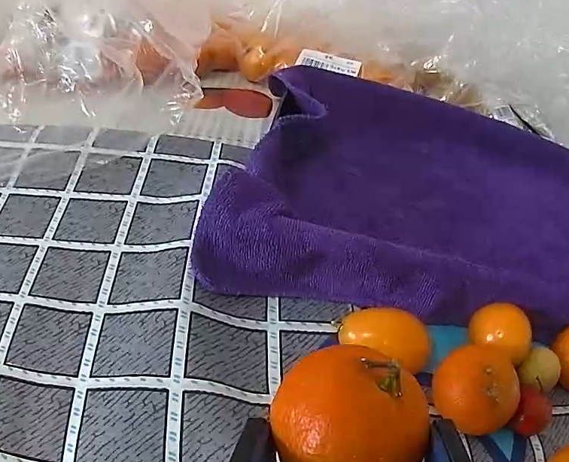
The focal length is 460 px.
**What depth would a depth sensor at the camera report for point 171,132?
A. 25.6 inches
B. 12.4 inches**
B

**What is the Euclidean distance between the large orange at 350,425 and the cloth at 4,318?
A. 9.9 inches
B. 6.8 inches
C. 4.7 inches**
B

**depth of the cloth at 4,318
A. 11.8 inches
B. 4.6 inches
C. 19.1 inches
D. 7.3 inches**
D

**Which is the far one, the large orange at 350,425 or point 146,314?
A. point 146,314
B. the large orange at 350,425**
A

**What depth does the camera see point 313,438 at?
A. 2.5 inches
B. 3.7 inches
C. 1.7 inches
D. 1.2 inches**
B

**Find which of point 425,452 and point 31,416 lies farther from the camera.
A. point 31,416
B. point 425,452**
A

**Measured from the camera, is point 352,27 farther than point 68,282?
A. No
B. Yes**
B

